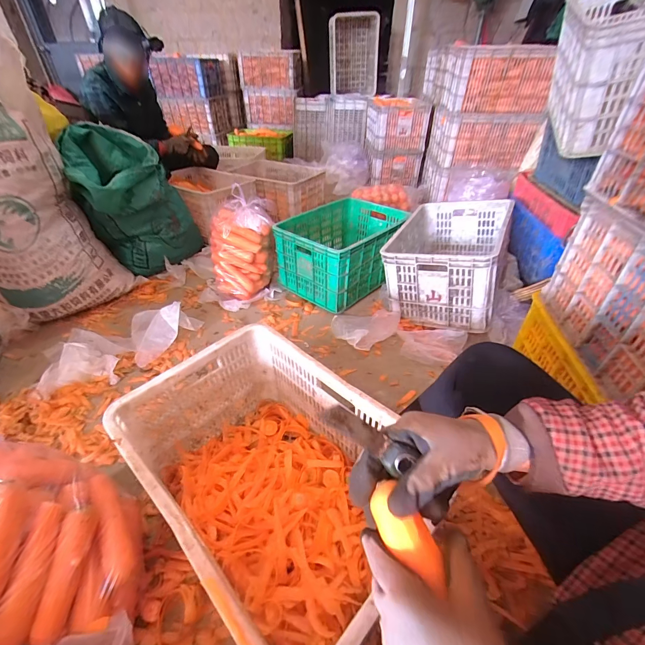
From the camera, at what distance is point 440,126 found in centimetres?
194.2

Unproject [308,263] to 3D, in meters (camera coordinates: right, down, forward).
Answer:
(-0.053, -0.215, 1.197)

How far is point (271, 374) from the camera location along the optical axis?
85.0 centimetres

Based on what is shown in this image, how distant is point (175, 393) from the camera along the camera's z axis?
0.68 metres

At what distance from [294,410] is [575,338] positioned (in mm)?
646

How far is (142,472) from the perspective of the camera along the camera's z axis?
0.49 meters

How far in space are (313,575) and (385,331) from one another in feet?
2.41

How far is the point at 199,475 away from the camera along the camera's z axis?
68.6 cm

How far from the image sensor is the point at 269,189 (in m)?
1.75

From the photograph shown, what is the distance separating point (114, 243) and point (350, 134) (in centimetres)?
195.0

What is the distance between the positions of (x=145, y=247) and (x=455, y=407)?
1.34m

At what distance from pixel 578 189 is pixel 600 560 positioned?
3.965 feet

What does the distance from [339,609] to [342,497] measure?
0.17 metres

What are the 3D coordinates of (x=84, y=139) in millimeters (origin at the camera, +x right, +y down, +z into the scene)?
(-897, -689, 1238)

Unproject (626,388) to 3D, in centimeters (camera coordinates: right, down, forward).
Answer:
(51.6, 11.1, 55.6)

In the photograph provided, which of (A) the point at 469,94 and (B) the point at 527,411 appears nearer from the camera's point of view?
(B) the point at 527,411

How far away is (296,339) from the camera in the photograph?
3.674ft

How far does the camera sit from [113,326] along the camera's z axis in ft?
3.84

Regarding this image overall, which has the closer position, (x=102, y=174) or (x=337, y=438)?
(x=337, y=438)

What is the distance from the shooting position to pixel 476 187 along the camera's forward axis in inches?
55.61

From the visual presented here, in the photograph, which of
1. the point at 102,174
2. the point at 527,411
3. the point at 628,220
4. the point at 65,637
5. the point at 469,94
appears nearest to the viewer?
the point at 527,411

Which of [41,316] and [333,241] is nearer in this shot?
[41,316]

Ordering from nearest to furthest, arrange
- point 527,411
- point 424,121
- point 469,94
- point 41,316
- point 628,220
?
point 527,411 → point 628,220 → point 41,316 → point 469,94 → point 424,121
